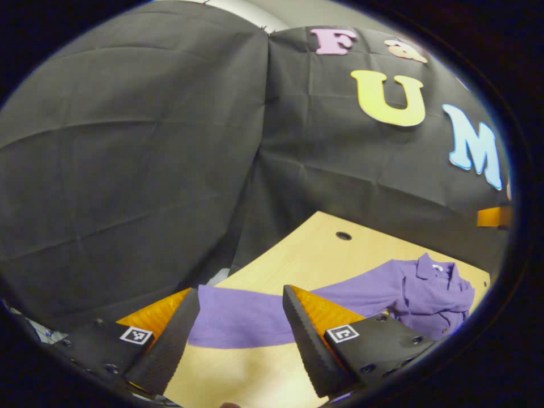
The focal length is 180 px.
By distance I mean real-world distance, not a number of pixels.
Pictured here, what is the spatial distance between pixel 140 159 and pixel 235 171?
527 mm

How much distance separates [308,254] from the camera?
0.457 m

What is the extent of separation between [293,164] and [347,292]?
2.529 ft

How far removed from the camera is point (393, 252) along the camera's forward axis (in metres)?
0.504

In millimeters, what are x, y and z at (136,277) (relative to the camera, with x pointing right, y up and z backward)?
(-571, -368, -562)

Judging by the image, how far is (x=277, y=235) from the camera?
3.605 ft

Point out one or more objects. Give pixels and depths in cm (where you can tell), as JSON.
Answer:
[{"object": "purple long-sleeved collared shirt", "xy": [423, 291]}, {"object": "pale wooden desk", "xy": [309, 255], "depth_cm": 45.2}]

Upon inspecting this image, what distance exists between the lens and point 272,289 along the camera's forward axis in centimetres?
31.7

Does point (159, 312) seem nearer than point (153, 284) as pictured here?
Yes

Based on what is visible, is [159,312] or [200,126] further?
[200,126]

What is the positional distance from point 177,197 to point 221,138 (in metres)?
0.391

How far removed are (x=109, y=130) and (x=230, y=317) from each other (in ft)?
2.241

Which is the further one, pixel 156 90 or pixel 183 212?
pixel 183 212

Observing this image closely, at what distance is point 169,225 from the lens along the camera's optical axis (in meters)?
0.679

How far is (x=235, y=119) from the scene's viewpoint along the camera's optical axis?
84.2 centimetres

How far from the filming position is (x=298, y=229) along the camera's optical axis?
59.2cm

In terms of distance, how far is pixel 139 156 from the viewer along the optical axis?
1.627 feet

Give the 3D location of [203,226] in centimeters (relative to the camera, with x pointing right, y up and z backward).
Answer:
(-34.3, -13.0, -86.3)
